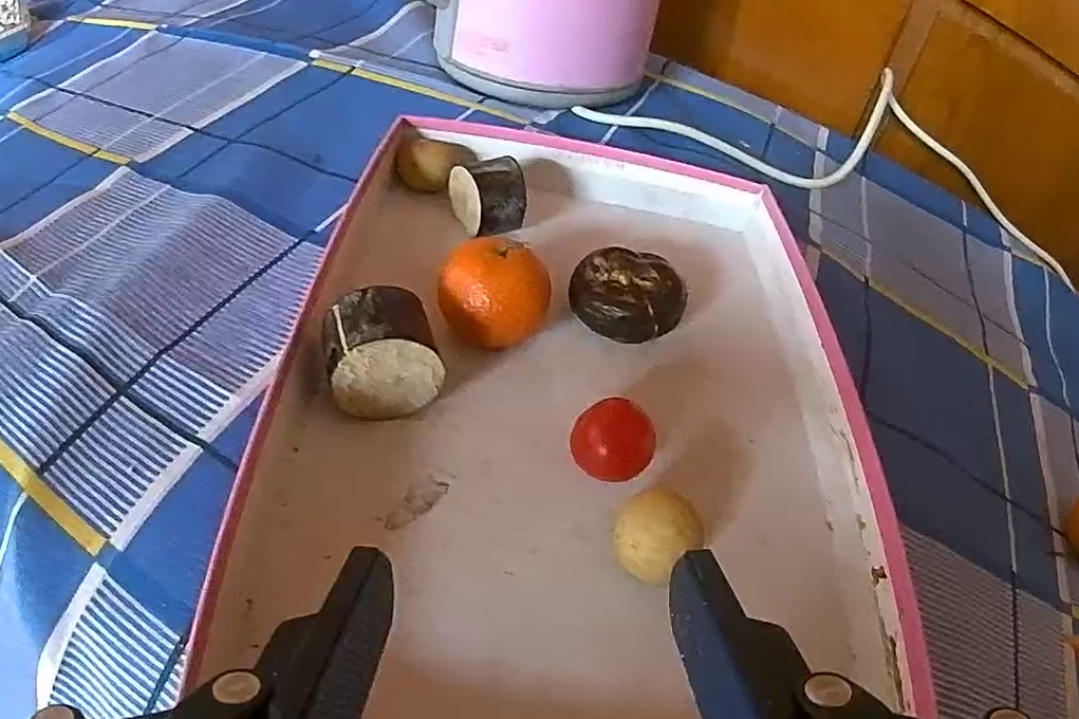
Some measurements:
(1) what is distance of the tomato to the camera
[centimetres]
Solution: 18.9 cm
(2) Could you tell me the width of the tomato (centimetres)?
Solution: 2.5 cm
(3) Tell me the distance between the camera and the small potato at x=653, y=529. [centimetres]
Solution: 16.9 cm
